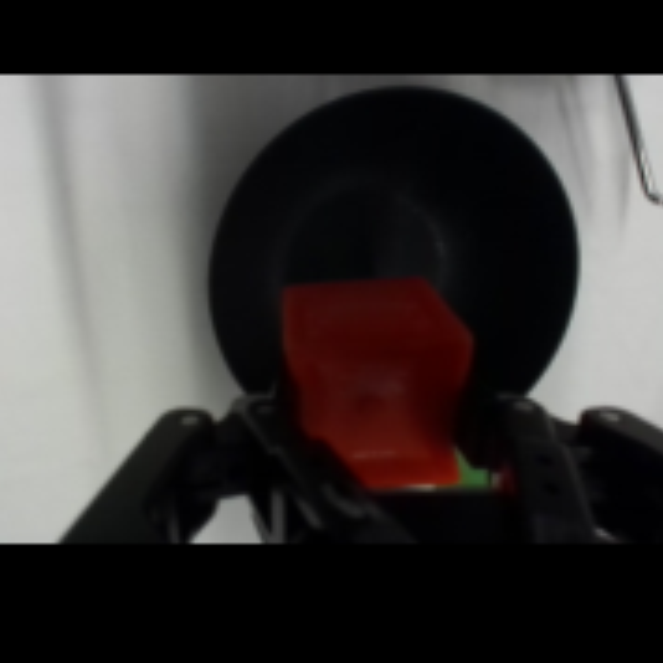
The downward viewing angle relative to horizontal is 74°.
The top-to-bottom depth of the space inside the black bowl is 56 millimeters.
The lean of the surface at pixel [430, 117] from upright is 22°.
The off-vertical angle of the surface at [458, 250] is 55°.
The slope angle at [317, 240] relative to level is 1°.
